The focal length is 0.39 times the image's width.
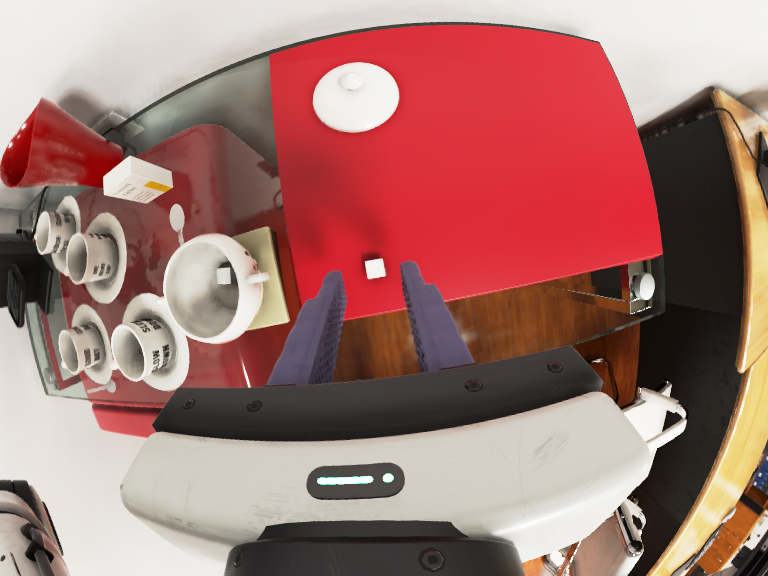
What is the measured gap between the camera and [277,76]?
241 millimetres

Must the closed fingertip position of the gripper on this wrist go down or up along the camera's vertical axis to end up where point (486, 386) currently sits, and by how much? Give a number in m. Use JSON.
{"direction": "down", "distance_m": 0.029}

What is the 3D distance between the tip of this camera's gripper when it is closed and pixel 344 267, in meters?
0.06

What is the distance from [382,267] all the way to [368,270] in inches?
0.47

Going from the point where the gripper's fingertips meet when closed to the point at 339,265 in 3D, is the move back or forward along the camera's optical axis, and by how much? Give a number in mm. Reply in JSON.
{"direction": "forward", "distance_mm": 50}

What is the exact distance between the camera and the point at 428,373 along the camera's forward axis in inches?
3.05

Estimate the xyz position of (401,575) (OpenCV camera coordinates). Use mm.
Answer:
(2, 38, 26)

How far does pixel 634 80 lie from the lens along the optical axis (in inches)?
13.86

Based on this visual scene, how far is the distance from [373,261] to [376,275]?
12 mm

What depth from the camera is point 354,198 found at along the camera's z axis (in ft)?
0.83

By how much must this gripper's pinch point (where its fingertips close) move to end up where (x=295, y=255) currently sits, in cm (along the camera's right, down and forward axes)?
(-7.2, -2.5, 5.0)

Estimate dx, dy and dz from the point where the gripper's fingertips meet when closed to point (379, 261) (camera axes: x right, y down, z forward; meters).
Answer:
(0.004, -0.018, 0.038)

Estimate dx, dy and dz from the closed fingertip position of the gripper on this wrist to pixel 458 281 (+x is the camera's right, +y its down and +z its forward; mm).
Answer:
(74, -2, 51)

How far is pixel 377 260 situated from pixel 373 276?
14 mm

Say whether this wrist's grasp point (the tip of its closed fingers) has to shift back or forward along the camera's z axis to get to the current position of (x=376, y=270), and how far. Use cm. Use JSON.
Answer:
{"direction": "forward", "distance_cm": 3.8}

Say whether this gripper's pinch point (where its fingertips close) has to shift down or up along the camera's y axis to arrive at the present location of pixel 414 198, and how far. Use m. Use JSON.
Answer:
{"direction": "up", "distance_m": 0.075}

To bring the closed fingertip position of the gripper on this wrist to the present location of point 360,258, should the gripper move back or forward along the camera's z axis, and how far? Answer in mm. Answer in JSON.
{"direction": "forward", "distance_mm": 49}

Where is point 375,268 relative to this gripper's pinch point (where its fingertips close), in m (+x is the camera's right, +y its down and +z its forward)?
(0.001, -0.012, 0.038)

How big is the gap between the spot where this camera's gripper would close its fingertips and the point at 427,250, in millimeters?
73

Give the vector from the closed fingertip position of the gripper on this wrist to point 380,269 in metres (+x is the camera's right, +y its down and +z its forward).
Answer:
(0.005, -0.011, 0.038)
